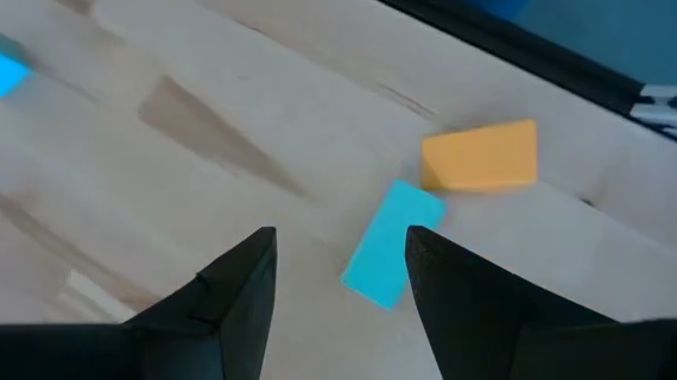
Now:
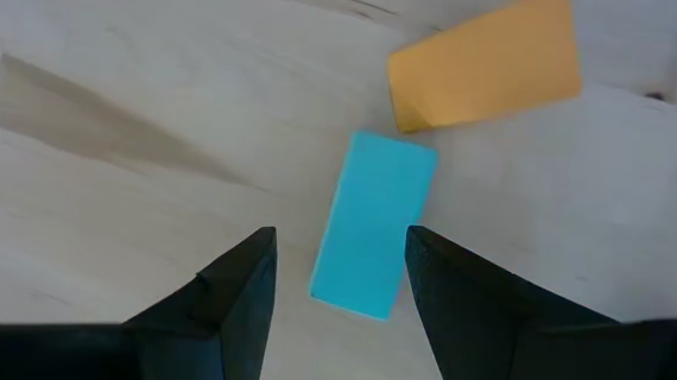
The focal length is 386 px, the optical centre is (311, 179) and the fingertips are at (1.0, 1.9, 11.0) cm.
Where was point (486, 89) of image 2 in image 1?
[482, 170]
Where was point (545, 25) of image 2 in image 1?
[521, 141]
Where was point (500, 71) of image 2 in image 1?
[492, 161]
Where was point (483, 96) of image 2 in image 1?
[480, 174]
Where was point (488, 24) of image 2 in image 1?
[490, 133]
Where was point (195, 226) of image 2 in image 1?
[267, 220]
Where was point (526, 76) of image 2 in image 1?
[507, 167]
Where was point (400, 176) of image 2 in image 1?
[421, 212]
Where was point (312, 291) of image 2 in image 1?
[344, 279]
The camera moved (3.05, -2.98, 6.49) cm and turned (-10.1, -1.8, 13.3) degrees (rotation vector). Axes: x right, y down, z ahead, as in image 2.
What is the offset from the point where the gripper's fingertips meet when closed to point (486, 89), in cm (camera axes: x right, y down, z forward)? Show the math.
Match in image 1: (482, 170)
Lens distortion: small
Without the rotation = (482, 170) rotated by (10.1, 1.8, -13.3) degrees = (487, 58)
Shift in y = 58 - 89 = -31 px
Pixels from centre = 58 - 179 = -121 px
Depth = (focal length * move down - pixels from centre * move ahead) / shift = (386 * (-2.98) - (-121) * 6.49) / (-31) = (-1150.28 - (-785.29)) / (-31) = -364.99 / (-31) = 11.8 cm
Right of the camera = (x - centre x) * depth / focal length = (486 - 311) * 11.8 / 386 = 5.3 cm
Down from the camera = (y - centre y) * depth / focal length = (89 - 179) * 11.8 / 386 = -2.8 cm
Offset = (right, down, depth) - fingertips = (5.3, -2.8, 11.8) - (1.0, 1.9, 11.0) = (4.3, -4.7, 0.8) cm
Between the fingers? no
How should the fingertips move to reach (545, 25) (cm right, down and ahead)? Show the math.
Match in image 1: (521, 141)
Lens distortion: small
Without the rotation = (521, 141) rotated by (10.1, 1.8, -13.3) degrees = (523, 17)
Shift in x = 523 - 545 = -22 px
Pixels from centre = 523 - 311 = 212 px
Depth = (focal length * move right - pixels from centre * move ahead) / shift = (386 * 3.05 - 212 * 6.49) / (-22) = (1177.3 - 1375.88) / (-22) = -198.58 / (-22) = 9.0 cm
Right of the camera = (x - centre x) * depth / focal length = (545 - 311) * 9.0 / 386 = 5.5 cm
Down from the camera = (y - centre y) * depth / focal length = (25 - 179) * 9.0 / 386 = -3.6 cm
Offset = (right, down, depth) - fingertips = (5.5, -3.6, 9.0) - (1.0, 1.9, 11.0) = (4.5, -5.5, -2.0) cm
Between the fingers? no
